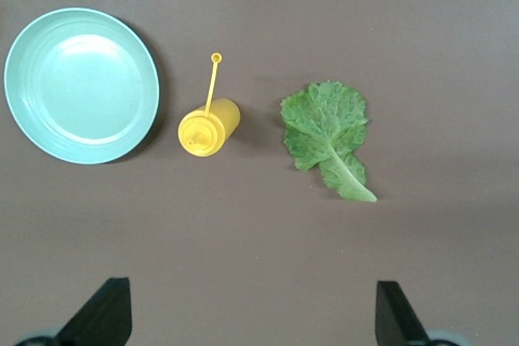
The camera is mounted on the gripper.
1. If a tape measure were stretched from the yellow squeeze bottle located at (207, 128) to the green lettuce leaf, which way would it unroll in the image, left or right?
Right.
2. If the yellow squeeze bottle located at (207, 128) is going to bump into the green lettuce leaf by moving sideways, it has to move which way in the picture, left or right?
Right.
